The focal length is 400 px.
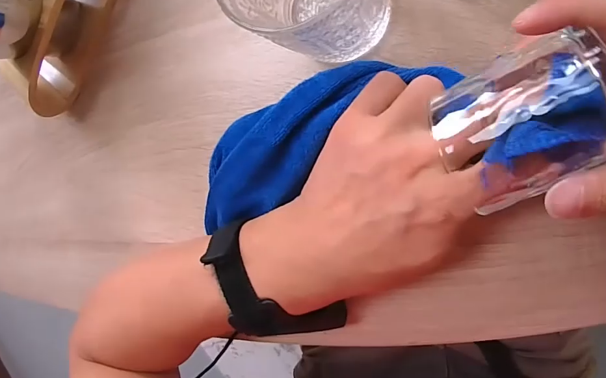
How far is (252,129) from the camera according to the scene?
0.24m

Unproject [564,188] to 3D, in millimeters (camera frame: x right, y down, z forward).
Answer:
(108, 1, 140)

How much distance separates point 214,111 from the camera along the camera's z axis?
29.6 centimetres

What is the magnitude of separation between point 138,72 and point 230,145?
0.14 metres

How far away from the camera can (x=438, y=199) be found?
0.586 feet

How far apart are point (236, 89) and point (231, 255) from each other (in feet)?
0.42

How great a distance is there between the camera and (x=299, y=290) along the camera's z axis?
21.2cm

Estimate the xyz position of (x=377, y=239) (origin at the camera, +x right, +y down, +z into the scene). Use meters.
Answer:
(0.036, 0.025, 0.192)

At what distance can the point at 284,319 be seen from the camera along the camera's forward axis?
0.23 metres

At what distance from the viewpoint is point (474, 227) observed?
24.2cm

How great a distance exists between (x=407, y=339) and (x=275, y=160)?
0.16 m

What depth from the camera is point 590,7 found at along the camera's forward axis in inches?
4.43

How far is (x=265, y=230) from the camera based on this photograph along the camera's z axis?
224 mm

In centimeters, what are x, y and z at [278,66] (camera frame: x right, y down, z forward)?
(-1.9, -8.7, 27.7)

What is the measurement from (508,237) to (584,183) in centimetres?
10.8

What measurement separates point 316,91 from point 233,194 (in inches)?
3.23

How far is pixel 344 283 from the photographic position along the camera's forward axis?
0.683 feet
